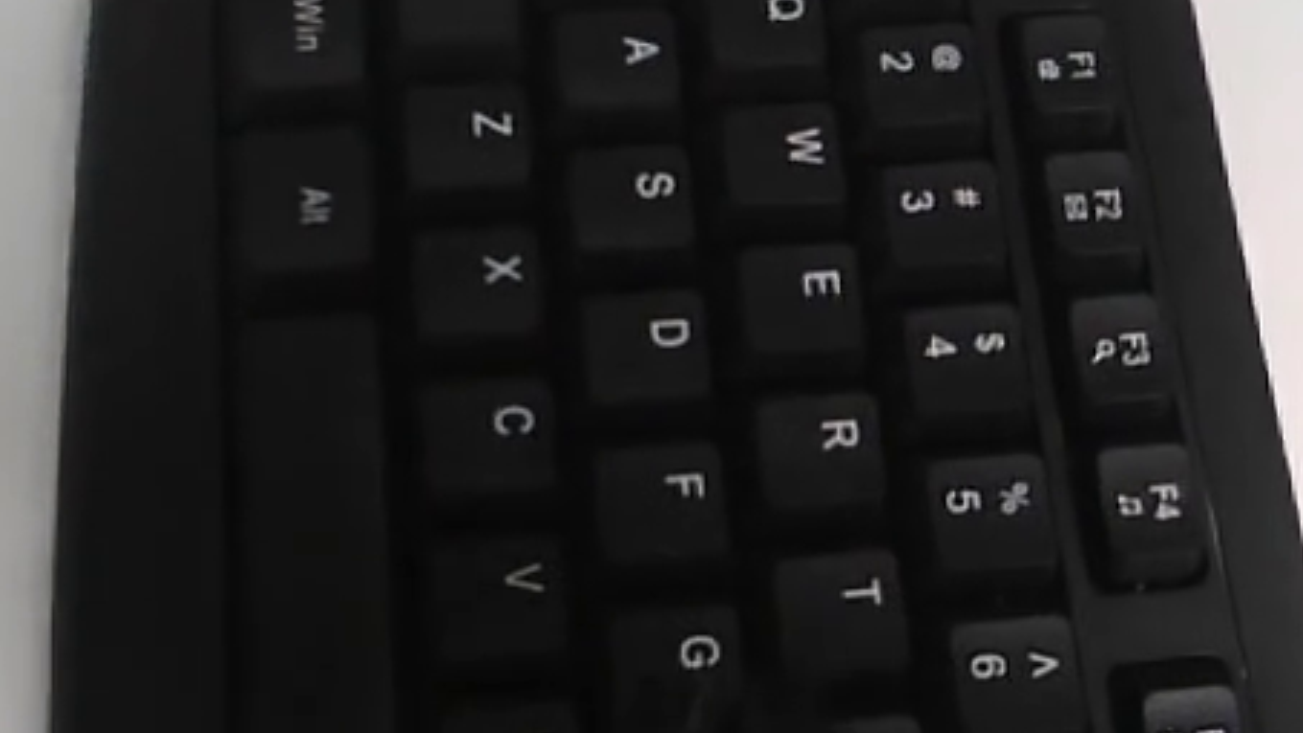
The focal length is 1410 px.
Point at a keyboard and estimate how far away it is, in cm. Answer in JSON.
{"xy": [654, 248], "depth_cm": 16.9}
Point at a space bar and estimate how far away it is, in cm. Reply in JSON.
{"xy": [314, 651], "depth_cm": 15.5}
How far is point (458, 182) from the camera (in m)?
0.17
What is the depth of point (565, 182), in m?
0.17
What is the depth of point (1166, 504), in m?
0.17
